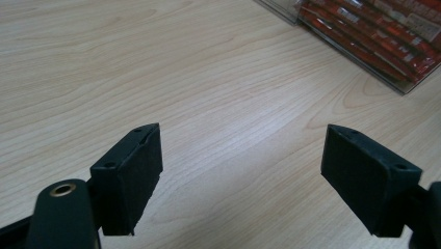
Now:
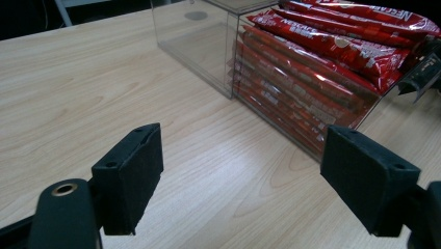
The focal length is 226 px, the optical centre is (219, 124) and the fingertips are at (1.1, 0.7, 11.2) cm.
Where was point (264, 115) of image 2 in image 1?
[334, 41]
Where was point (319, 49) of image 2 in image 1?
out of view
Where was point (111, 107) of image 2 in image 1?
[165, 20]
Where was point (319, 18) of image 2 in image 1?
out of view
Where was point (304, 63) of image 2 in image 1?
out of view
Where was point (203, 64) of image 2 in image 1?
out of view
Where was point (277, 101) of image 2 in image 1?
[357, 18]
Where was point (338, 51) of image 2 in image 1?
out of view
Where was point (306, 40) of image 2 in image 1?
out of view
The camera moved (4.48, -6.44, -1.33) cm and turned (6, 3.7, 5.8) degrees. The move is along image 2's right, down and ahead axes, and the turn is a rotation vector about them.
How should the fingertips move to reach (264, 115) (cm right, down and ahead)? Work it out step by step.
In image 1: (334, 41)
Lens distortion: small
Without the rotation = (334, 41) rotated by (-6, -3.7, -5.8) degrees = (306, 59)
Disparity in y = 59 - 115 = -56 px
Pixels from centre = 59 - 124 = -65 px
Depth = (focal length * move down - pixels from centre * move ahead) / disparity = (226 * (-6.44) - (-65) * (-1.33)) / (-56) = (-1455.44 - 86.45) / (-56) = -1541.89 / (-56) = 27.5 cm
Right of the camera = (x - centre x) * depth / focal length = (264 - 219) * 27.5 / 226 = 5.5 cm
Down from the camera = (y - centre y) * depth / focal length = (115 - 124) * 27.5 / 226 = -1.1 cm
From the fingertips = (right, down, depth) - fingertips = (5.5, -1.1, 27.5) - (1.1, 0.7, 11.2) = (4.4, -1.8, 16.3) cm
Is that point where the fingertips would close? no
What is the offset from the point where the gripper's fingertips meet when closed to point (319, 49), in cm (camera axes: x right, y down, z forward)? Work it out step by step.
In image 1: out of view, so can't triangulate
Depth by eye: about 19.9 cm
Right of the camera = (x - centre x) * depth / focal length = (319 - 219) * 19.9 / 226 = 8.8 cm
Down from the camera = (y - centre y) * depth / focal length = (49 - 124) * 19.9 / 226 = -6.6 cm
From the fingertips = (right, down, depth) - fingertips = (8.8, -6.6, 19.9) - (1.1, 0.7, 11.2) = (7.7, -7.3, 8.7) cm
Is that point where the fingertips would close? no
